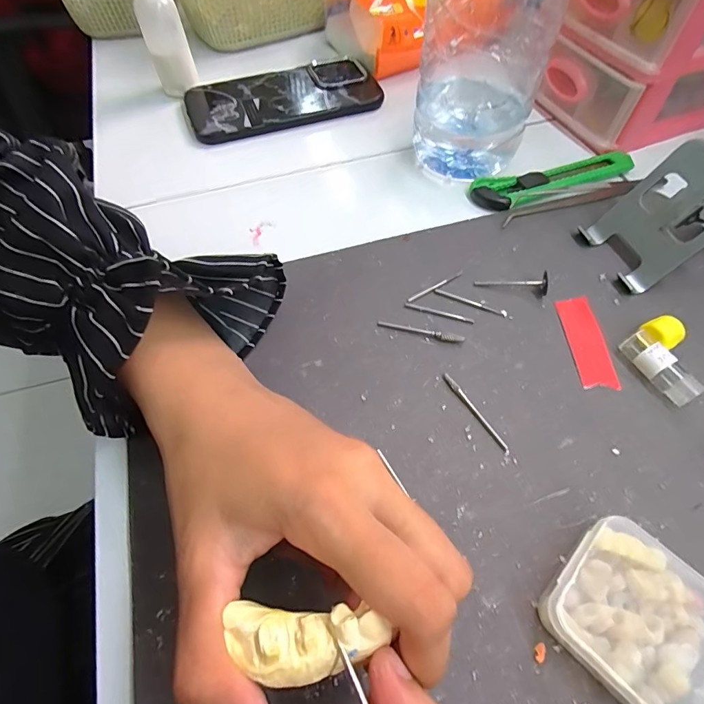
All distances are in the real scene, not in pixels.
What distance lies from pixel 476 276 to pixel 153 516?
22.6 centimetres

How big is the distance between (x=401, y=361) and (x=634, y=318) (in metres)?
0.14

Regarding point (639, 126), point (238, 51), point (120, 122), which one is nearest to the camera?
point (639, 126)

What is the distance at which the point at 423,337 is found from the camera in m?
0.25

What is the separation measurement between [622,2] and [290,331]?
0.32 meters

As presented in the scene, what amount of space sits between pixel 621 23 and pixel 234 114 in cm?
30.2

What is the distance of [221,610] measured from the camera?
0.427 ft

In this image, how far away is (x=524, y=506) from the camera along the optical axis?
202 millimetres

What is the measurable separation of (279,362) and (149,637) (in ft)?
0.44

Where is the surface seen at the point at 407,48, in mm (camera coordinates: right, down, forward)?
(52, -280, 380)

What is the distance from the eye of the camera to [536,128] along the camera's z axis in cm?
36.6

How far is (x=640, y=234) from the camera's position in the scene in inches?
10.47

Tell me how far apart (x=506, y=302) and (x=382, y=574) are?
19.2 centimetres

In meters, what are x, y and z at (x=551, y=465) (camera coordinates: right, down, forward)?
(0.100, 0.056, 0.212)

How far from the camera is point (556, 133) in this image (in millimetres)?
367

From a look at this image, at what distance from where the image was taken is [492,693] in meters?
0.17

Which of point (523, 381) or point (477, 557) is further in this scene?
point (523, 381)

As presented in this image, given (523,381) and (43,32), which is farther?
(43,32)

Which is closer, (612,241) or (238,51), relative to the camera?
(612,241)

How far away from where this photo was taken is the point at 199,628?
12.6cm

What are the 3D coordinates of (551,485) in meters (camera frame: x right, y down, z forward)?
(0.098, 0.064, 0.207)

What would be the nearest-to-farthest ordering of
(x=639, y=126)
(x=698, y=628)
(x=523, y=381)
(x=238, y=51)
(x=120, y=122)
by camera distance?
(x=698, y=628), (x=523, y=381), (x=639, y=126), (x=120, y=122), (x=238, y=51)

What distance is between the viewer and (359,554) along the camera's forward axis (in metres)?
0.12
